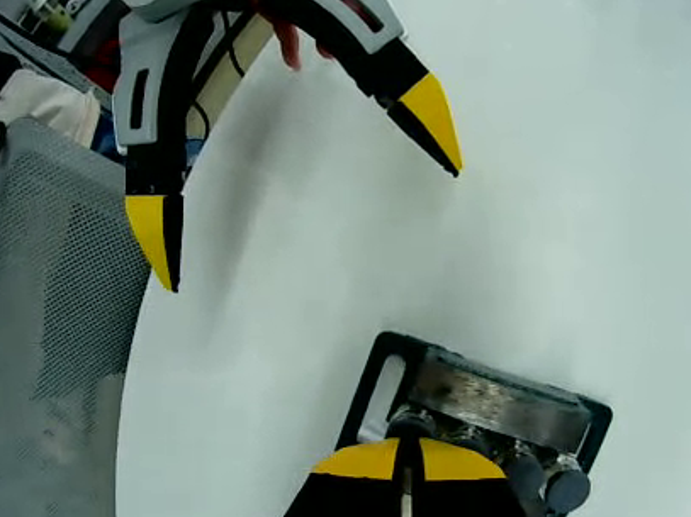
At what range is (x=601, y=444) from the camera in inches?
5.53

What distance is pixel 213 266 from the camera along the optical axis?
0.23 metres

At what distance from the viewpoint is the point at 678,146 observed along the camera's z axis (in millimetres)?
155

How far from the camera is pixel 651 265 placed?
0.497 feet

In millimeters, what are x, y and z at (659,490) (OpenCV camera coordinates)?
(183, 144, 118)

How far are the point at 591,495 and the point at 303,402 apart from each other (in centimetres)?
18.1

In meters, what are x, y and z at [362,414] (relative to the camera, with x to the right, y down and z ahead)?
(0.007, 0.085, 0.182)

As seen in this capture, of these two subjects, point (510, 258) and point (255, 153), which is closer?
point (510, 258)

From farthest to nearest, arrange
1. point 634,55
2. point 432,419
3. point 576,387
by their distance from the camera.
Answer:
point 634,55
point 576,387
point 432,419

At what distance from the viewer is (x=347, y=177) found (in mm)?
218

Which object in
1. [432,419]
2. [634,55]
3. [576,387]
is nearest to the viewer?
[432,419]

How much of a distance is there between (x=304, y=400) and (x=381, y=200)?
126 millimetres

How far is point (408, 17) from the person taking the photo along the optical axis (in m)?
0.24

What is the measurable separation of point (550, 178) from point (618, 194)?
0.04m

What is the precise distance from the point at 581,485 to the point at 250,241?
0.22 m

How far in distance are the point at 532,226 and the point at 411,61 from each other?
0.360 ft

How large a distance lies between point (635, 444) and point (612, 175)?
6.47 inches

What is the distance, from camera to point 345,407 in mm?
190

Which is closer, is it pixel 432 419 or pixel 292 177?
pixel 432 419

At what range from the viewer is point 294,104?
245 mm

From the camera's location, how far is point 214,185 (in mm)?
250

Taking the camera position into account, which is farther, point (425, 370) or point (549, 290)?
point (549, 290)

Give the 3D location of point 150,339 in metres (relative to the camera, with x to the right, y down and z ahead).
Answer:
(-0.153, 0.061, 0.244)
